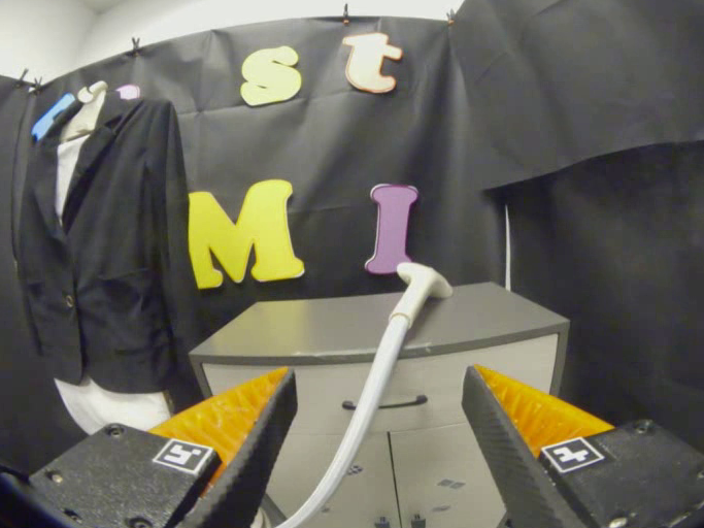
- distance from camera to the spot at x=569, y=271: 25.0 inches.
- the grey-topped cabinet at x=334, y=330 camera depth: 20.1 inches.
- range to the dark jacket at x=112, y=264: 18.2 inches.
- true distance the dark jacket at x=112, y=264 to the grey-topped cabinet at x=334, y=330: 16.0 inches.
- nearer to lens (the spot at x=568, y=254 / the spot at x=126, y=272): The spot at x=126, y=272.
